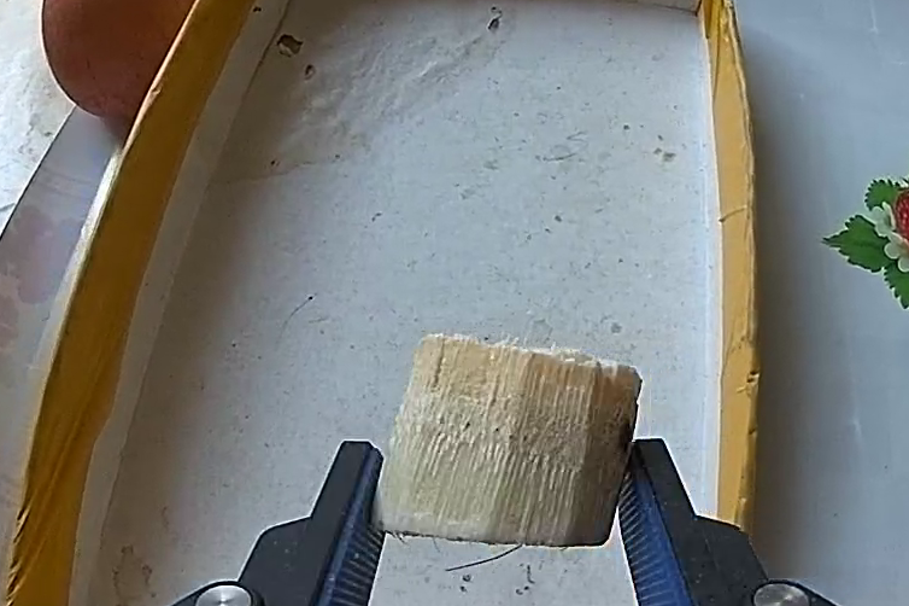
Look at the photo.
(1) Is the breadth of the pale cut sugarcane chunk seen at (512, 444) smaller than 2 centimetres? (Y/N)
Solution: N
